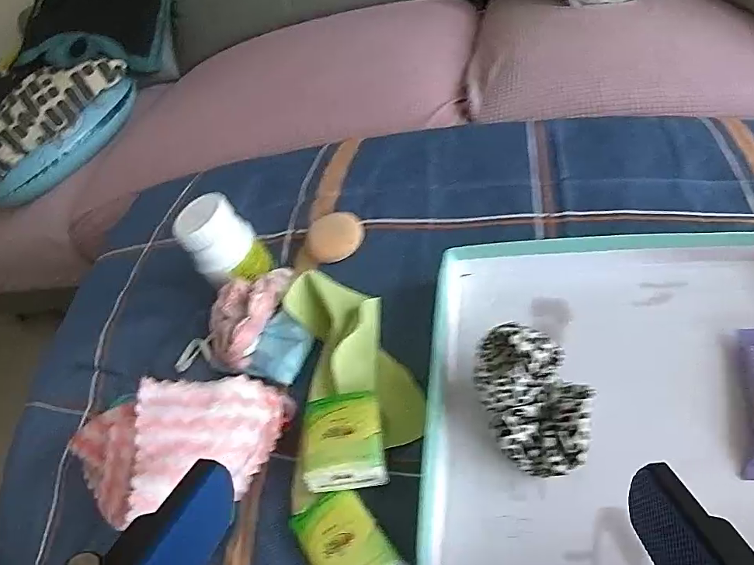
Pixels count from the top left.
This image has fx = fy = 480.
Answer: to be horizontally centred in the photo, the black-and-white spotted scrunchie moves left.
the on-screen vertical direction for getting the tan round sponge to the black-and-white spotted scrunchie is down
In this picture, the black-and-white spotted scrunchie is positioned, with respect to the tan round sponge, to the right.
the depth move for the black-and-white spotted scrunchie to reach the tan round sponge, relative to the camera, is farther
